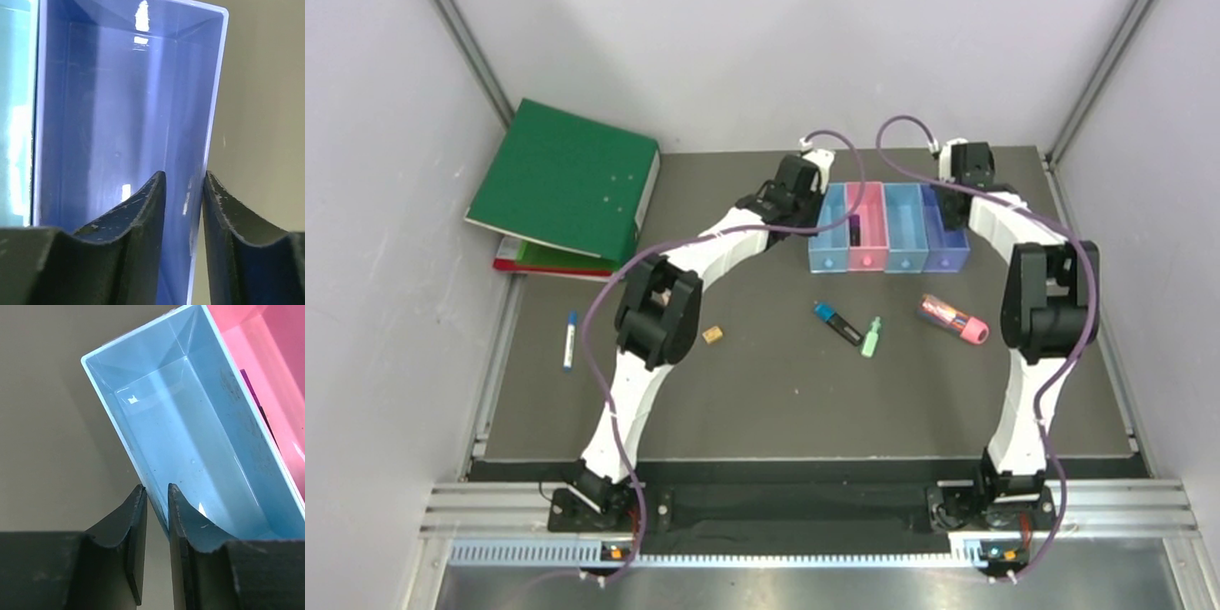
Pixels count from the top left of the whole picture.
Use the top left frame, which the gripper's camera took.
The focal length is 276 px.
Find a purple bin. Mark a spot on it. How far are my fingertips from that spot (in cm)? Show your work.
Where the fingertips would meet: at (183, 176), depth ≈ 14.9 cm
Purple bin: at (120, 109), depth ≈ 17.5 cm
Forward = object depth − fingertip depth = 17.5 − 14.9 = 2.6 cm
Right of the fingertips ≈ -4.1 cm
Down from the fingertips ≈ -3.9 cm
Total distance = √(forward² + right² + down²) = √(2.6² + (-4.1)² + (-3.9)²) = 6.2 cm
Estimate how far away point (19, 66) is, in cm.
15.4
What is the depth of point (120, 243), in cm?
5.4
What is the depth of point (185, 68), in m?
0.158
